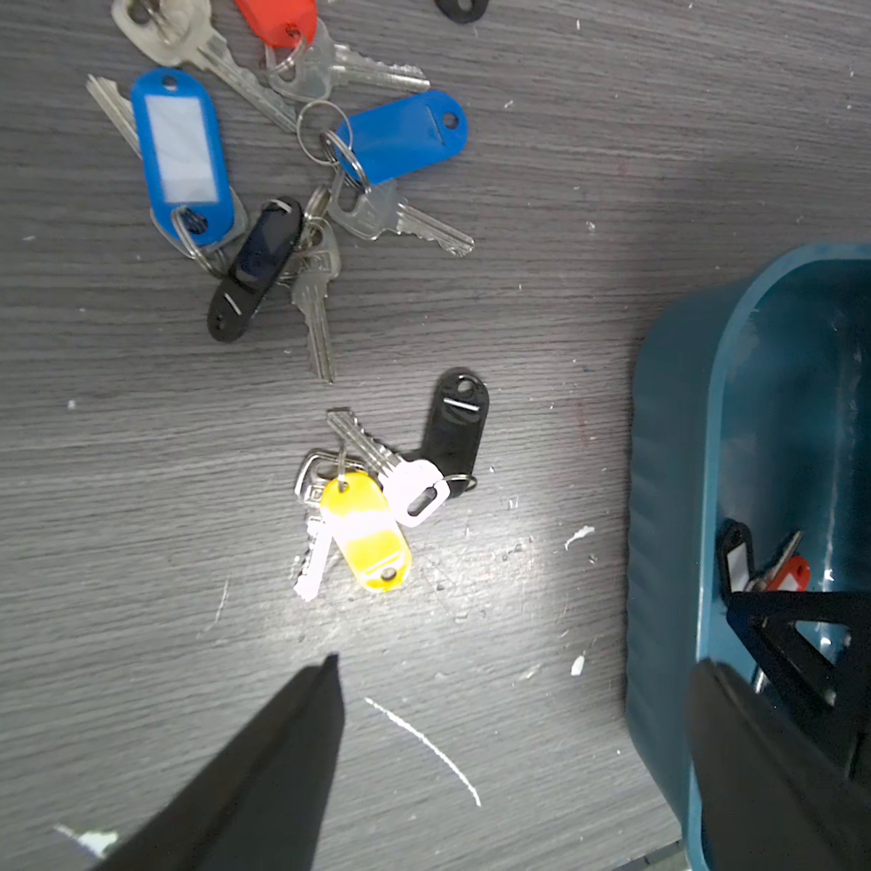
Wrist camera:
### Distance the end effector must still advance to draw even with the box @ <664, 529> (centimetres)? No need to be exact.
9 centimetres

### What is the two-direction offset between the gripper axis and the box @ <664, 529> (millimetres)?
Right by 62 millimetres and down by 31 millimetres

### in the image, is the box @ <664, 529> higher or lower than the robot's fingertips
Higher

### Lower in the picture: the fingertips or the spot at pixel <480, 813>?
The spot at pixel <480, 813>

